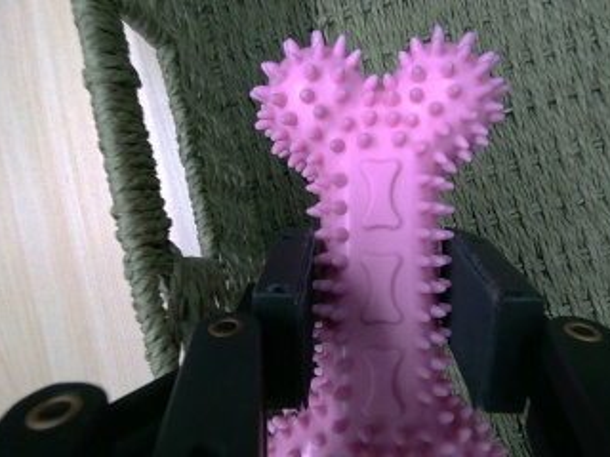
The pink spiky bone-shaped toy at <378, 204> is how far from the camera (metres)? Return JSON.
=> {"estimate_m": 0.080}
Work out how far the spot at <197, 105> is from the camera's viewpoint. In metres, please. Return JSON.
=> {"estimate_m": 0.173}
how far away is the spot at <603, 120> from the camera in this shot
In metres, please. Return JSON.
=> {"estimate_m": 0.186}
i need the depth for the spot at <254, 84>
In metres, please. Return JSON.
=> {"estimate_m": 0.221}
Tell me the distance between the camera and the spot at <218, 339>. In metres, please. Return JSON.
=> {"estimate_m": 0.065}
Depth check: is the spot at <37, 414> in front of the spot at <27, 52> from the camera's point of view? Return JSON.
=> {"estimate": true}
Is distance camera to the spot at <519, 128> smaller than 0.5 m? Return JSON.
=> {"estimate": true}
